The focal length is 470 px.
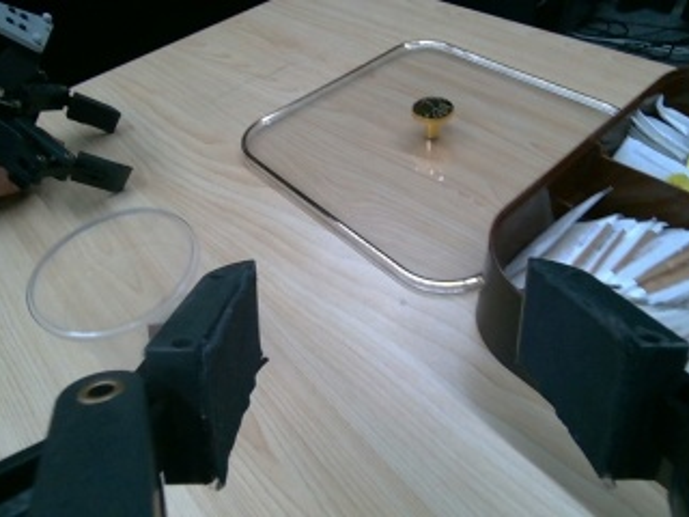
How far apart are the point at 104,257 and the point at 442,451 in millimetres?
260

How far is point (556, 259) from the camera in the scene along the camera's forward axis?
246 millimetres

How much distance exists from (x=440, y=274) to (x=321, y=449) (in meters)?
0.127

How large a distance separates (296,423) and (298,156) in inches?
8.86

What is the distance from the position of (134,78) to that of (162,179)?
195mm

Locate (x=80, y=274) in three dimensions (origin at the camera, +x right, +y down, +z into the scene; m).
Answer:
(-0.182, 0.011, 0.324)

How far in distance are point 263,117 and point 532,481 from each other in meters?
0.346

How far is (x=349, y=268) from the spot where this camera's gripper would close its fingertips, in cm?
19.1

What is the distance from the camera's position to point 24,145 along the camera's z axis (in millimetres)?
321

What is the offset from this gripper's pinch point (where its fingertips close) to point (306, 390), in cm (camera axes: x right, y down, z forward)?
(-3.0, 6.4, 13.7)

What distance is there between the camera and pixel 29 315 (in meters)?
0.305

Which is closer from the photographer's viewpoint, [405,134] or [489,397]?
[489,397]

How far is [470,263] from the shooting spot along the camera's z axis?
11.70 inches

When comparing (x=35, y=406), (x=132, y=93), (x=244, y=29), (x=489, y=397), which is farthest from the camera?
(x=244, y=29)

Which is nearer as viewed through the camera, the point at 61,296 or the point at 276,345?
the point at 276,345

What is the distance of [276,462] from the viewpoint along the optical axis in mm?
227

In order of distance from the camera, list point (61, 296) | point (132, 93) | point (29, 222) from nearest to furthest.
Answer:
point (61, 296)
point (29, 222)
point (132, 93)

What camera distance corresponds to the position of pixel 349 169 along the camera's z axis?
370 millimetres

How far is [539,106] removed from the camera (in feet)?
1.310

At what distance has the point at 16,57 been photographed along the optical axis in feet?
1.034

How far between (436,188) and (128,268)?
0.739 feet

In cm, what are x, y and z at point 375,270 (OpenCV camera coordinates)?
(2.0, 0.8, 30.0)

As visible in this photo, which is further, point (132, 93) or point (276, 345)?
point (132, 93)

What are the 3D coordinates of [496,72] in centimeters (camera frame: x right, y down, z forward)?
(14.5, -17.8, 44.2)

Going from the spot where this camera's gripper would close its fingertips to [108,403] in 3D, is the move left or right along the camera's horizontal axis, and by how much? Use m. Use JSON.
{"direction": "left", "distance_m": 0.041}

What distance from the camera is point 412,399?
241mm

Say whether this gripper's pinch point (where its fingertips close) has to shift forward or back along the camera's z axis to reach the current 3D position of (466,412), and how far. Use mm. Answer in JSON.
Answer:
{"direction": "forward", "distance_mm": 122}
